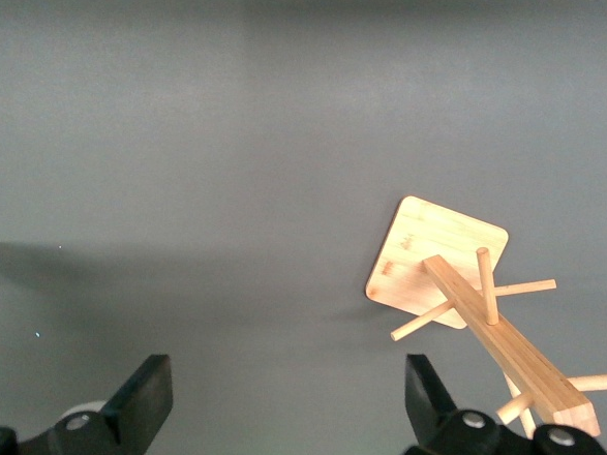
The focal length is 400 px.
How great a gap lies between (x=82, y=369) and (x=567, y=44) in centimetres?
84.2

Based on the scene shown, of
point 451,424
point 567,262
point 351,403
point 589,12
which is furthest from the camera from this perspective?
point 351,403

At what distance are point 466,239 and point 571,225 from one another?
0.501ft

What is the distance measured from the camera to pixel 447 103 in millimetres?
532

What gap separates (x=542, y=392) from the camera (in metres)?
0.263

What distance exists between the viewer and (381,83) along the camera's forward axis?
52.9 centimetres

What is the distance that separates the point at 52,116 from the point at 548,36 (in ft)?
2.211

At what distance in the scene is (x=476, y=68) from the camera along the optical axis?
1.712ft

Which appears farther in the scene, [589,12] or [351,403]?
[351,403]

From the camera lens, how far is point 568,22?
0.507m

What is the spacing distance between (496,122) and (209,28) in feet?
1.321

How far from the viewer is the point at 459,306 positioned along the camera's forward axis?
42.1 centimetres

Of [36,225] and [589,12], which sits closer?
[589,12]

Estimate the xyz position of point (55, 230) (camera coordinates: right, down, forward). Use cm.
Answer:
(-36.4, 0.4, 58.6)

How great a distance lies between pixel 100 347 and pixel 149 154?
314 millimetres

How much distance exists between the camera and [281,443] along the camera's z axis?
649 mm

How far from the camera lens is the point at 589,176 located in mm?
545

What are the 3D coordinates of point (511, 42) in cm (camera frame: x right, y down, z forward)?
(27.1, -24.1, 51.4)

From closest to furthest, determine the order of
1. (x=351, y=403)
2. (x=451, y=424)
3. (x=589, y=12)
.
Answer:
1. (x=451, y=424)
2. (x=589, y=12)
3. (x=351, y=403)

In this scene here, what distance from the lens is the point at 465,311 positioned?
401 millimetres

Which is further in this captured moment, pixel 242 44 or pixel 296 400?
pixel 296 400

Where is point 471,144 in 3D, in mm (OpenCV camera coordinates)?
(228, -114, 541)

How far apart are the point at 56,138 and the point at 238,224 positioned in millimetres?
281
